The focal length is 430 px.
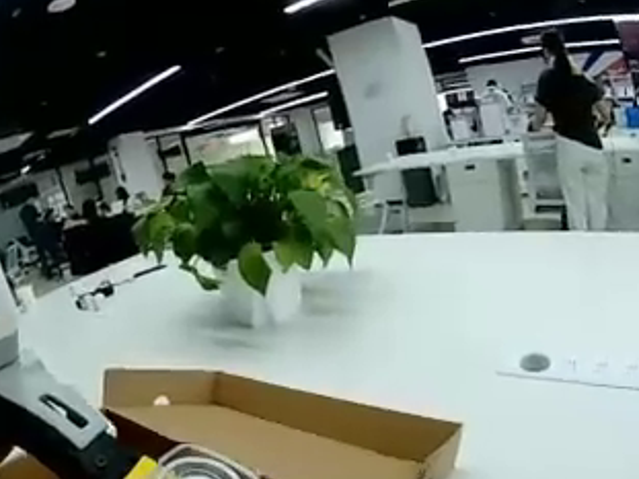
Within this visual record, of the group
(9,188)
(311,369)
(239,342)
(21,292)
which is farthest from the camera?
(9,188)

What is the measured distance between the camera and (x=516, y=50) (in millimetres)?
5684

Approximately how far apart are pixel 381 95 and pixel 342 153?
38.25 inches

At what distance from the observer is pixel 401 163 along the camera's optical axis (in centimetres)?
355.0

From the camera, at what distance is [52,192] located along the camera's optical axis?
498.4 cm

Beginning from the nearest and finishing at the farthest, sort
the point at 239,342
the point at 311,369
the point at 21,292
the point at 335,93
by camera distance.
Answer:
the point at 311,369
the point at 239,342
the point at 21,292
the point at 335,93

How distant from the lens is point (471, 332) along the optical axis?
0.566 meters

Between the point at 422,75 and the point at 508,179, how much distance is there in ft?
9.398

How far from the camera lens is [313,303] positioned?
2.581ft

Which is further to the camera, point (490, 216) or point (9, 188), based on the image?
point (9, 188)

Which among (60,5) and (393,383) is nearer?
(393,383)

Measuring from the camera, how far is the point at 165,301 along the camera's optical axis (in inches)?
38.89

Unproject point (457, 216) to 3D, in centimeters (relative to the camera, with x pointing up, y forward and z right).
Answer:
(19.0, 315.2, 104.3)

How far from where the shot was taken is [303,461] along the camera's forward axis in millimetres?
290

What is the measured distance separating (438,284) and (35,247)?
5.594 m

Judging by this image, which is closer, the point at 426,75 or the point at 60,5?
the point at 60,5

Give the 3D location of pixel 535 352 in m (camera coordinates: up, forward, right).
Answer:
(-0.122, 0.477, 0.275)

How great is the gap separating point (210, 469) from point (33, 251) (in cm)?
591.3

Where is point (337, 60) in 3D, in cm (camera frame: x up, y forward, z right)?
(240.0, 554.5, 37.0)

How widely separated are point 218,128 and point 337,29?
219.8cm

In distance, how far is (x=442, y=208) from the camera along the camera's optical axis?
15.179 ft

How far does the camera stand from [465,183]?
10.023 feet

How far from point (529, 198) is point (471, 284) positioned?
253.8 centimetres
